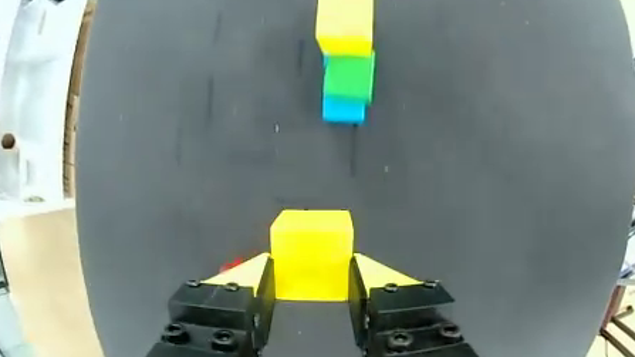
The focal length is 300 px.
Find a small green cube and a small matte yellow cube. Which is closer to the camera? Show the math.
Small green cube: pixel (348, 74), depth ≈ 17.9 cm
Small matte yellow cube: pixel (345, 9), depth ≈ 15.1 cm
Depths: 15.1 < 17.9
Answer: small matte yellow cube
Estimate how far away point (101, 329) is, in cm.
29.7
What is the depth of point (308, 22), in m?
0.245
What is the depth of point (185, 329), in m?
0.063
